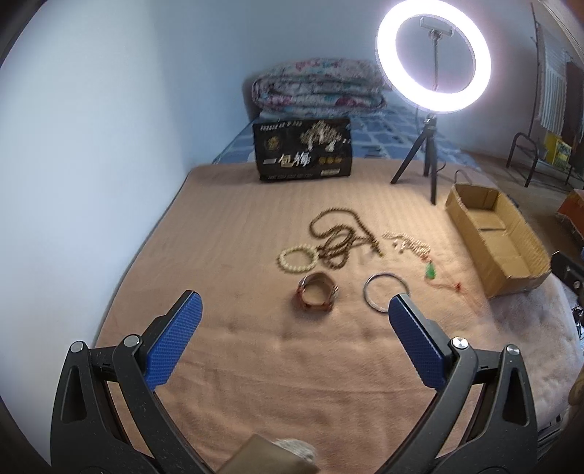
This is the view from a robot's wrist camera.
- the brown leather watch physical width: 2.3 in.
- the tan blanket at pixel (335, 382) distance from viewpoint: 8.6 in.
